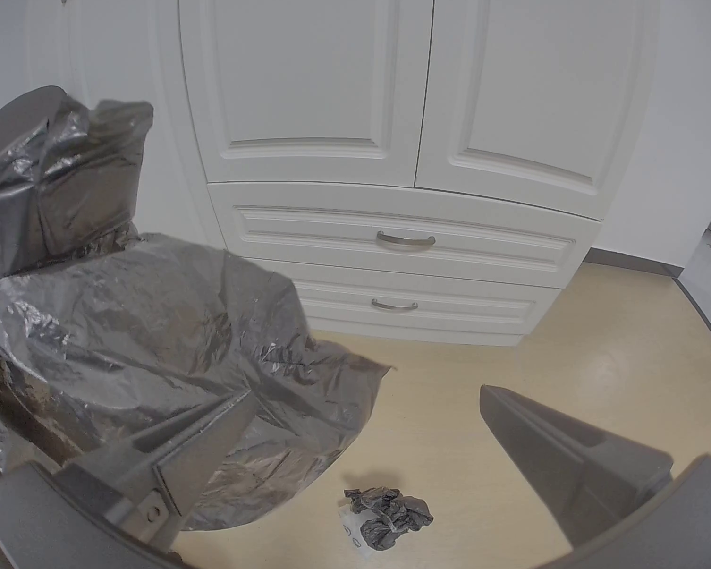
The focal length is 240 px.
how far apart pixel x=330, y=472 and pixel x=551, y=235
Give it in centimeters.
approx 65.6 cm
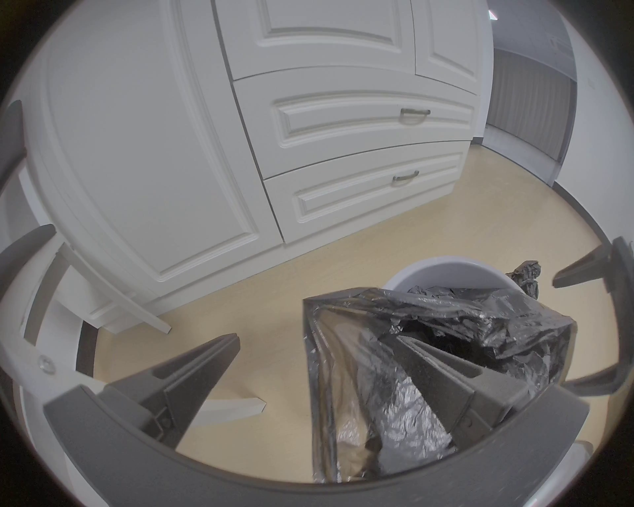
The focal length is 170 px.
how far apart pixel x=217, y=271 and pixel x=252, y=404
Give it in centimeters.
approx 32.9 cm
